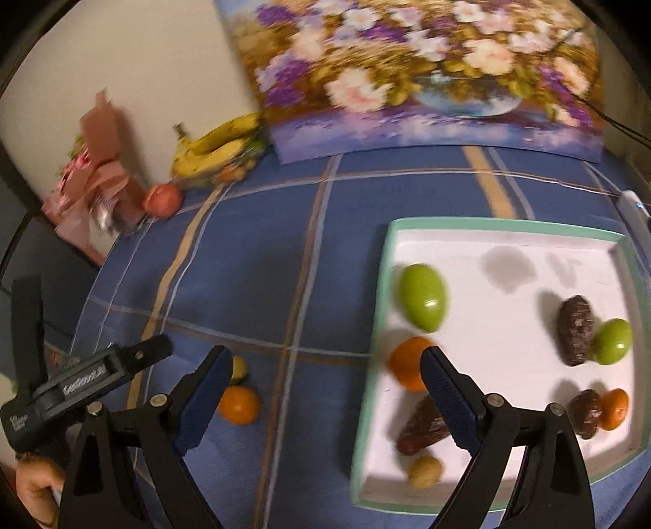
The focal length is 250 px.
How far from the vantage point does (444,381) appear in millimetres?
81

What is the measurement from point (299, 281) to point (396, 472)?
0.195 meters

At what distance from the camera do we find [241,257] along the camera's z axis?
0.970 ft

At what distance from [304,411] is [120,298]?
421 mm

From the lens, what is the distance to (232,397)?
175mm

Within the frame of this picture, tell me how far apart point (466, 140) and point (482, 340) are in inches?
11.35

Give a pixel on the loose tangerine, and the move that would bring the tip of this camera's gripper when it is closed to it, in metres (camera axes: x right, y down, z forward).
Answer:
(239,404), offset (-0.069, 0.063, 0.043)

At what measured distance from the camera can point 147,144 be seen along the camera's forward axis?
17.69 inches

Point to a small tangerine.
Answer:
[615, 408]

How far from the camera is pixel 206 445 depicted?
18.4 cm

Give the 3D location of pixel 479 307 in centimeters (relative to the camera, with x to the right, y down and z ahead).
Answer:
(12.8, 2.3, 17.7)

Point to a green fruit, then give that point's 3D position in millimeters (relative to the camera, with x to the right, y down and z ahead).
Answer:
(423,296), at (70, 12, 166)

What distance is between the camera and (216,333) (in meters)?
0.249

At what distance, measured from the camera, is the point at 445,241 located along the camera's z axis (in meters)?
0.214

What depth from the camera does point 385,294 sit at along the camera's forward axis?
18.6 centimetres

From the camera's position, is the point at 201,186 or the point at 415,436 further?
the point at 201,186

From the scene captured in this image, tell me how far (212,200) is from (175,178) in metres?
0.114

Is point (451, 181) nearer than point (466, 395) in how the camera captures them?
No

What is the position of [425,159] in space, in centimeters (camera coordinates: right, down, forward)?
(13.7, -16.2, 29.0)

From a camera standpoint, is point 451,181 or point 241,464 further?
point 451,181

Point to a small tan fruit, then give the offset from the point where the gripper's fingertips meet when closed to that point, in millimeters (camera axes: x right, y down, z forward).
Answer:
(425, 472), offset (64, 88, -14)
